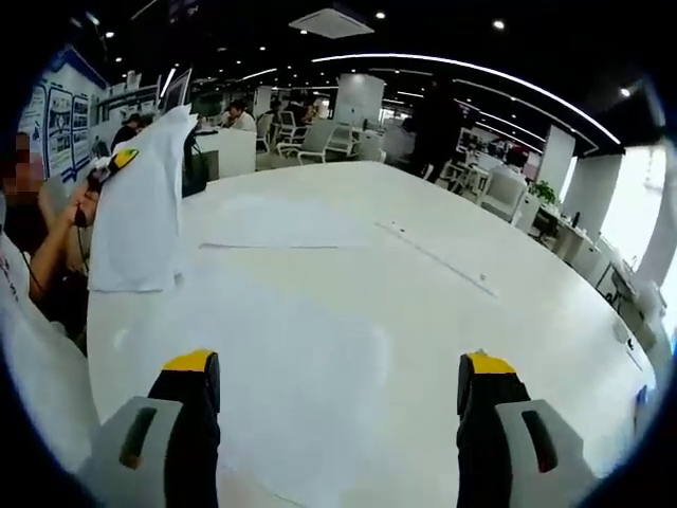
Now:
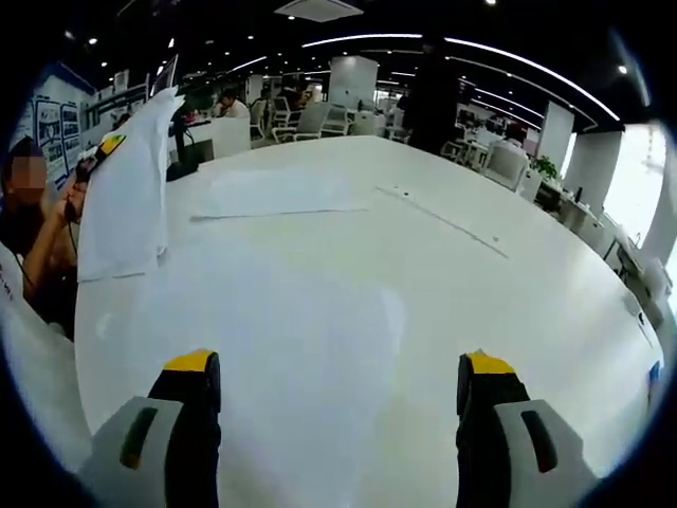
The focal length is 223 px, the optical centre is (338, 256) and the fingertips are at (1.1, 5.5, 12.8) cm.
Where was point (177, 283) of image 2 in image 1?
[188, 304]
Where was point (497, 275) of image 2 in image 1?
[482, 314]
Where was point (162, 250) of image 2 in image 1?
[176, 274]
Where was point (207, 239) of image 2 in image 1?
[218, 266]
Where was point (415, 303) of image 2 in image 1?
[403, 339]
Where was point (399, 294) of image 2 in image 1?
[389, 331]
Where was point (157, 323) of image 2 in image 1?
[173, 340]
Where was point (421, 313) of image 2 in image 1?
[409, 349]
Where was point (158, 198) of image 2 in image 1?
[174, 222]
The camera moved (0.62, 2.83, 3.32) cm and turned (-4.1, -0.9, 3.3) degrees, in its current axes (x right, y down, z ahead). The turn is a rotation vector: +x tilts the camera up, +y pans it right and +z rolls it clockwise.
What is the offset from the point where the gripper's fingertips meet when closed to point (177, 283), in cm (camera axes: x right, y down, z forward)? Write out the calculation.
Same point in image 1: (188, 304)
Lens distortion: too large to triangulate
Depth by eye ≈ 19.7 cm
Right of the camera ≈ -17.8 cm
Down from the camera ≈ 2.9 cm
Offset = (right, down, depth) - fingertips = (-17.8, 2.9, 19.7) - (1.1, 5.5, 12.8) = (-18.9, -2.6, 6.9) cm
Would closing now pinch that exact spot? no
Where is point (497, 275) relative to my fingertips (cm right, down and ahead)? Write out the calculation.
Same point in image 1: (482, 314)
Lens distortion: too large to triangulate
Depth by eye ≈ 25.6 cm
Right of the camera ≈ 22.4 cm
Down from the camera ≈ 2.7 cm
Offset = (right, down, depth) - fingertips = (22.4, 2.7, 25.6) - (1.1, 5.5, 12.8) = (21.3, -2.8, 12.8) cm
Would closing now pinch that exact spot? no
